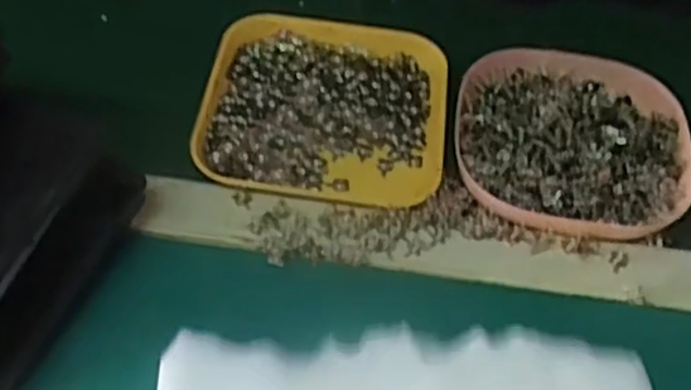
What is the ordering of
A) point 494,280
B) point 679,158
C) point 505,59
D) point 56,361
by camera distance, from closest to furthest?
point 56,361
point 494,280
point 679,158
point 505,59

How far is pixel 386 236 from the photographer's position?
43.5cm

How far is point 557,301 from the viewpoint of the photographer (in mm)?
423

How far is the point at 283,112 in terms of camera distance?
49.2 cm

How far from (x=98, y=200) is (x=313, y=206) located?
11.6 centimetres

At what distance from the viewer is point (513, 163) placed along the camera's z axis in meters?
0.45

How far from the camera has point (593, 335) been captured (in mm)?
402

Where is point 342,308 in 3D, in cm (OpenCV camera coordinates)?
(-0.2, 5.8, 40.2)

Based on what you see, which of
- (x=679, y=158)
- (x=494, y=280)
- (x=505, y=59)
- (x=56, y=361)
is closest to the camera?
(x=56, y=361)

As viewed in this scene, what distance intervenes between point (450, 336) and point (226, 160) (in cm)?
16.5

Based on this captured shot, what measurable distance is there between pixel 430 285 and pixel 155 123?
7.96 inches

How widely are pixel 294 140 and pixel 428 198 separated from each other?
9.2 centimetres

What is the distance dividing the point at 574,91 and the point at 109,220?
279 millimetres

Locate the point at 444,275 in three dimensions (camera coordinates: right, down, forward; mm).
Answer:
(53, 44, 429)

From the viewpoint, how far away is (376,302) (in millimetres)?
407

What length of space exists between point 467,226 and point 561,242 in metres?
0.05

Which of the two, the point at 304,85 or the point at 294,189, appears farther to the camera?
the point at 304,85

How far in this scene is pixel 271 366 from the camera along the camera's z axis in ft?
1.23

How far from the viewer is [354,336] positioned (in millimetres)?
390

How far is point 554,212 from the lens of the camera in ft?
1.46

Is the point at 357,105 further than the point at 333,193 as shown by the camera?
Yes

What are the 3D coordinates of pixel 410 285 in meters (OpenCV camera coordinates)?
(0.034, 0.048, 0.420)

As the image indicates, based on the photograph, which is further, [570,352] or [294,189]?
[294,189]
